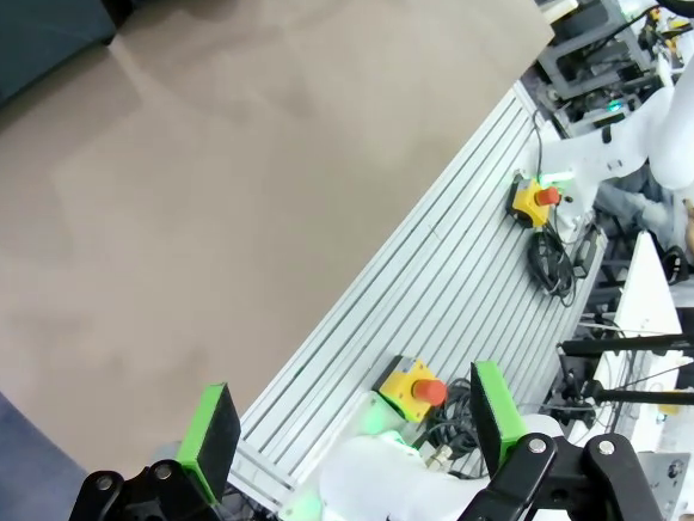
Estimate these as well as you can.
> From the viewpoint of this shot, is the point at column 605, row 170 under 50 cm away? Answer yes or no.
No
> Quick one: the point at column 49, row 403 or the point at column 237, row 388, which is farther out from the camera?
The point at column 237, row 388
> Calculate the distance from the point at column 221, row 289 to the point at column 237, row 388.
Approx. 10.1 cm
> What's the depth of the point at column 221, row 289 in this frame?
Approx. 41.6 cm
